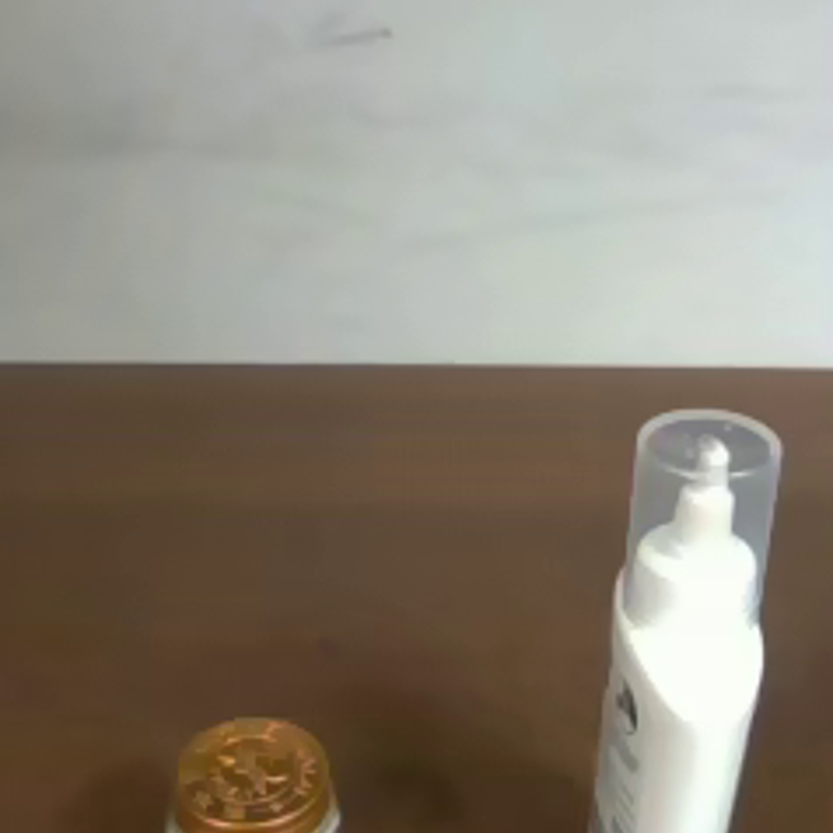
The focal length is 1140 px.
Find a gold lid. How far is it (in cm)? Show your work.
Pixel: (253, 792)
Edge pixels: (176, 787), (330, 787)
Apparent size = 330 − 176 = 154 px
Physical size ≈ 3.8 cm
Distance = focal length × physical size ÷ apparent size = 1140 × 3.8 ÷ 154 = 28.1 cm
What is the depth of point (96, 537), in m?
0.479
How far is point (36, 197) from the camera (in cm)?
59.6
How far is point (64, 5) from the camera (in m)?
0.548
